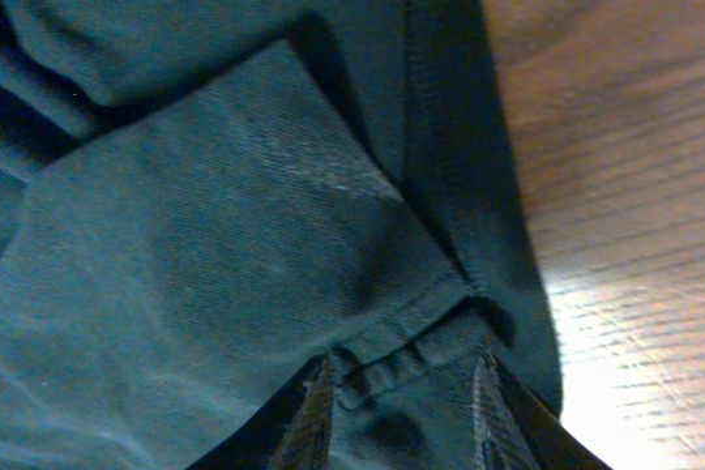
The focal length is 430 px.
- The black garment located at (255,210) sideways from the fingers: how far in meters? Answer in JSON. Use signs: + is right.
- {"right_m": -0.040}
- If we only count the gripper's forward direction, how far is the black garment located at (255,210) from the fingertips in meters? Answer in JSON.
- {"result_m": 0.034}
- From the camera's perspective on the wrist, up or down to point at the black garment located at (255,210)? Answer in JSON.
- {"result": "up"}
